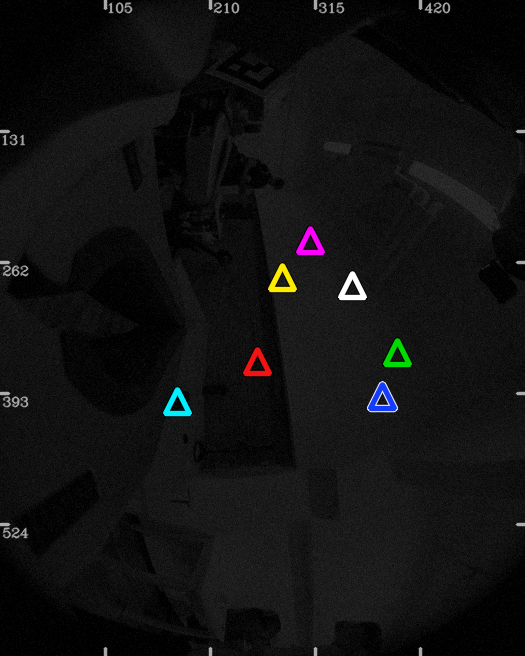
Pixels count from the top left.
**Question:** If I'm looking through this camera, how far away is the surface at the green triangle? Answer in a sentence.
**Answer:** The depth is 1.37 meters.

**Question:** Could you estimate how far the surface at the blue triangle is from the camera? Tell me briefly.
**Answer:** Close to 1.14 meters.

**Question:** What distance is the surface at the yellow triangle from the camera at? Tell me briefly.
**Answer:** Close to 1.72 meters.

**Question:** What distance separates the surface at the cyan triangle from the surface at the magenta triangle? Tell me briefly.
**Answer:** 2.64 meters or so.

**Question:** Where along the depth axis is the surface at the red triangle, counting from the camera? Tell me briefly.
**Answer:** Estimated at 1.36 meters.

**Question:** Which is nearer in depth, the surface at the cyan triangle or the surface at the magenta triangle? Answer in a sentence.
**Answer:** It's the surface at the cyan triangle.

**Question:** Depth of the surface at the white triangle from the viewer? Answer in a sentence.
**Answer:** It's 1.79 meters away.

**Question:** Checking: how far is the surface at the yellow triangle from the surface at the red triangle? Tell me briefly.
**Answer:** 0.99 meters

